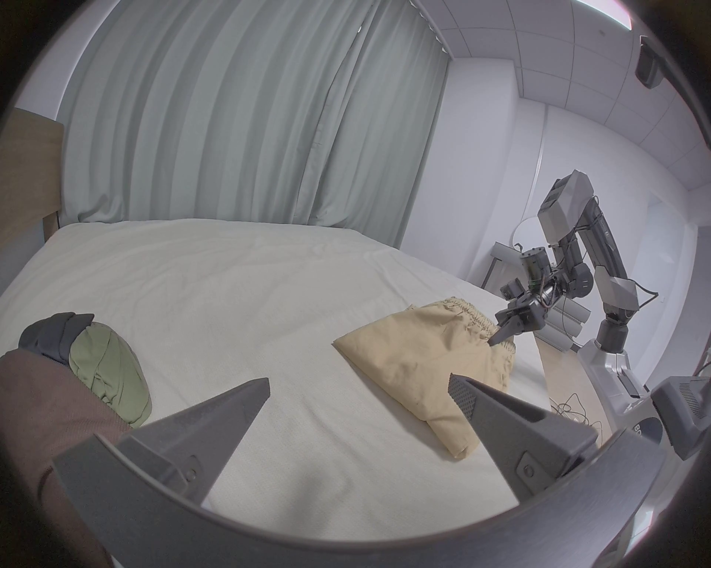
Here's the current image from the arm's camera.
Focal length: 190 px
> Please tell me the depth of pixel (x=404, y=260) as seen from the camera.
107.2 centimeters, roughly.
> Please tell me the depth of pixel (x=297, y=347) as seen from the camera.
27.8 centimeters, roughly.
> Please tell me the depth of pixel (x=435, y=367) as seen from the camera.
24.0 centimeters, roughly.
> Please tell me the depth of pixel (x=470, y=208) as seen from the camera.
181.9 centimeters, roughly.
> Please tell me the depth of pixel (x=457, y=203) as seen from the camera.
186.6 centimeters, roughly.
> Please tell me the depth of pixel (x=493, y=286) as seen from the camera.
218.5 centimeters, roughly.
